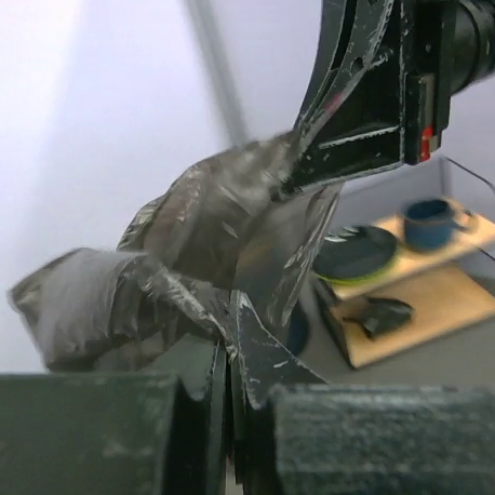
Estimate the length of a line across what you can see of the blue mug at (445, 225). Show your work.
Actual span ≈ 12.1 cm
Opposite edges: (403, 225), (475, 225)
Span in the image = 475 − 403 = 72 px
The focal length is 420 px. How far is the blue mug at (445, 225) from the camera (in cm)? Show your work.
Distance = focal length × actual span / span in the image = 420 × 12.1 / 72 = 70.6 cm
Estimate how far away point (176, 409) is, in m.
0.038
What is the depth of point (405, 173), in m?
0.802
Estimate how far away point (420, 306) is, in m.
0.776
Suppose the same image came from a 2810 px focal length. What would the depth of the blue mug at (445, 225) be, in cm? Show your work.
Distance = focal length × actual span / span in the image = 2810 × 12.1 / 72 = 472.2 cm
